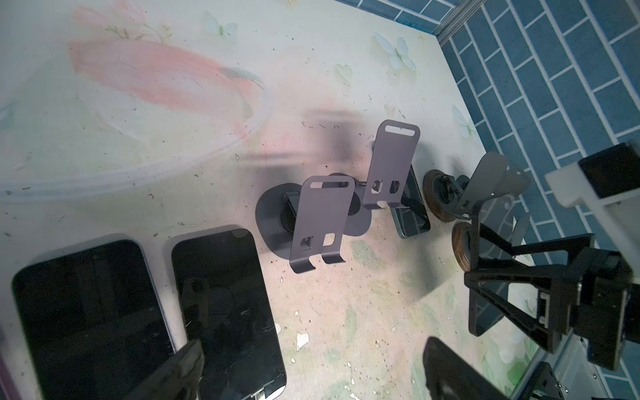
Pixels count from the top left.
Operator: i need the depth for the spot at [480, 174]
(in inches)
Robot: 13.2 in.
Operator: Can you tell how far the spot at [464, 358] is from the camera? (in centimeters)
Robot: 33.5 cm.
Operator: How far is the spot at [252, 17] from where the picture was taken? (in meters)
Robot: 0.317 m.
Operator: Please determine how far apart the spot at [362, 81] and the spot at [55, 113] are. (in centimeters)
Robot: 39.7 cm.
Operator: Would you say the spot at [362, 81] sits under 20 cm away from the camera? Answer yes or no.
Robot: No.
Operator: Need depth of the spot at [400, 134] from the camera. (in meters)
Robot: 0.225 m.
